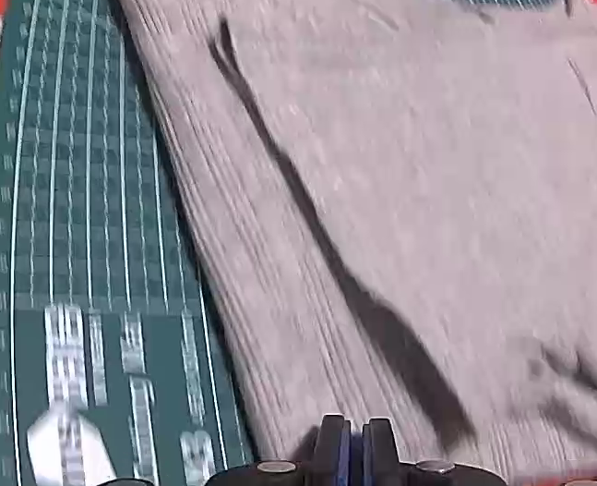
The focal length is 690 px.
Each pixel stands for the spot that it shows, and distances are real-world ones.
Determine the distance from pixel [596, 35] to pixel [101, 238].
Roughly 10.8in.
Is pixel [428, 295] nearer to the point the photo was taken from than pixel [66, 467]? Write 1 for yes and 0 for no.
0
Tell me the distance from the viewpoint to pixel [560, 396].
Roughly 7.8in.
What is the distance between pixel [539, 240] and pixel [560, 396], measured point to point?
Roughly 2.2in.
